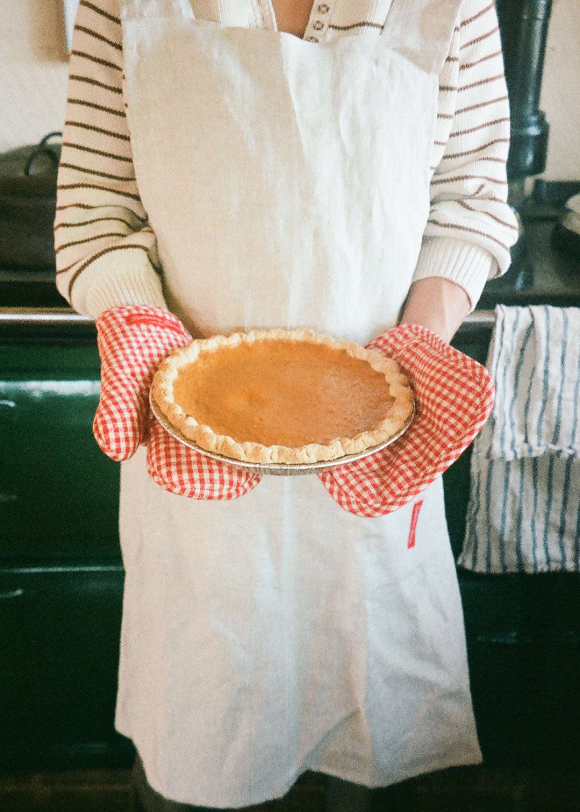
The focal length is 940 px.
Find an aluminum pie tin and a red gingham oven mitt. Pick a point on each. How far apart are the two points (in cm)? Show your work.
Aluminum pie tin: pixel (273, 467), depth ≈ 81.1 cm
Red gingham oven mitt: pixel (429, 430), depth ≈ 87.4 cm
Offset in the image plane ≈ 14.8 cm
Depth offset = 87.4 - 81.1 = 6.3 cm
Total distance = √(offset in the image plane² + depth offset²) = √(14.8² + 6.3²) = 16.1 cm
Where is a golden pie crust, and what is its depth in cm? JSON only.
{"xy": [282, 397], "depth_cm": 92.0}
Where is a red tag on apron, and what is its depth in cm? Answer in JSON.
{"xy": [413, 524], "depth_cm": 104.8}
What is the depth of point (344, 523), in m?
1.021
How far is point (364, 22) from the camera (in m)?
0.906
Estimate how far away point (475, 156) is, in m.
0.998
